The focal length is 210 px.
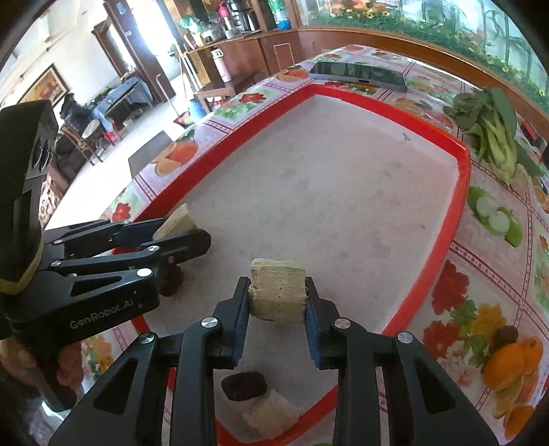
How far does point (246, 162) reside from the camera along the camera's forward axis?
20.4 cm

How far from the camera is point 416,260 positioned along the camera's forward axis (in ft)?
0.399

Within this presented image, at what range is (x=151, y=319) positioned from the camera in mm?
145

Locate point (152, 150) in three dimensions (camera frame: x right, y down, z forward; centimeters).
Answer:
(-58.2, -38.2, 85.5)

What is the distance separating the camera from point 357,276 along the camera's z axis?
129 millimetres

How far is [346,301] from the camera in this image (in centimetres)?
12.3

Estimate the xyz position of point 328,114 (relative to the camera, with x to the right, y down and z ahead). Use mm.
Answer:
(65, -135, 218)

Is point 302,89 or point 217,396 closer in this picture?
point 217,396

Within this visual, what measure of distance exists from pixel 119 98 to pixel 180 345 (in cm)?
373.4

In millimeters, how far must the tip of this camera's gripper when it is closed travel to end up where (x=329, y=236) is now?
53

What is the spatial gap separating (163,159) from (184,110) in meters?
2.543

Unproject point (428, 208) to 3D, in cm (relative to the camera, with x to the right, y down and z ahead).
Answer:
(12.6, -1.7, 13.7)

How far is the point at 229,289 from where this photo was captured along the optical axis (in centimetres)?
14.5

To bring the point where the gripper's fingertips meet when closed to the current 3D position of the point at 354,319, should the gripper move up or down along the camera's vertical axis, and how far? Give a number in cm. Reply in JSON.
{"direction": "down", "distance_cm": 2.0}

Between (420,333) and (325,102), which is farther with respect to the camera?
(325,102)

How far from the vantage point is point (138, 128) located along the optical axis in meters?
2.432

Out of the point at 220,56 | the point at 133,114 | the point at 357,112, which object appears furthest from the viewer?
the point at 133,114

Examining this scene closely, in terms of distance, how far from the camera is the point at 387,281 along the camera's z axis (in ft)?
0.398

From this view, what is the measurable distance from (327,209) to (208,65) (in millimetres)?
2010

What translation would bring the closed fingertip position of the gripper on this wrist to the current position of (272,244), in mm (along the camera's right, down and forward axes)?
(-1, -25, 25)

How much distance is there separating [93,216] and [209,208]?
238.6cm

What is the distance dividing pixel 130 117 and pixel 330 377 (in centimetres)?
417.9

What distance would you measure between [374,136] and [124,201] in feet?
1.013

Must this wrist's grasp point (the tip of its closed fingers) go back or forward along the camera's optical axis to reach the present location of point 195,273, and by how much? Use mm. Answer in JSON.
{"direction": "forward", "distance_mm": 28}

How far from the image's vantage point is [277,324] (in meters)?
0.126

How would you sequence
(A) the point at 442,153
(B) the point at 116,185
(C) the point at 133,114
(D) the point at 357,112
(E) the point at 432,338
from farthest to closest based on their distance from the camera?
(C) the point at 133,114
(B) the point at 116,185
(D) the point at 357,112
(A) the point at 442,153
(E) the point at 432,338

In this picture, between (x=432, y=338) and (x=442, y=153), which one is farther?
(x=442, y=153)
